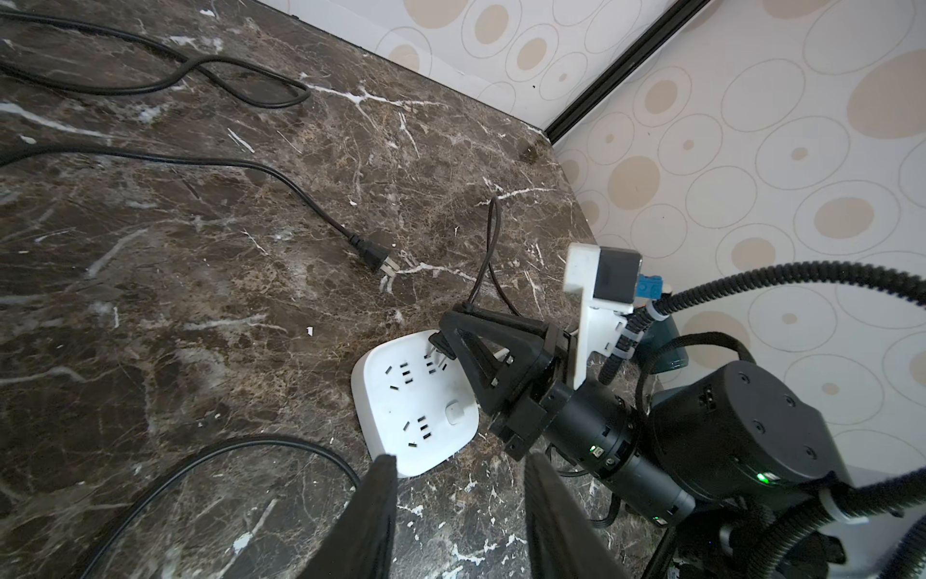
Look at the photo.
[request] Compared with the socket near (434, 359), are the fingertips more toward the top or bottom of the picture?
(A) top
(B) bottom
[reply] B
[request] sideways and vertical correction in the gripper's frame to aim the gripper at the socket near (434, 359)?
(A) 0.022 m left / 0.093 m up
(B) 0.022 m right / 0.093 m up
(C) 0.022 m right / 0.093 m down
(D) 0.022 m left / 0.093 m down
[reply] D
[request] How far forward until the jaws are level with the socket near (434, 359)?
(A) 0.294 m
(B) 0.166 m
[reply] B
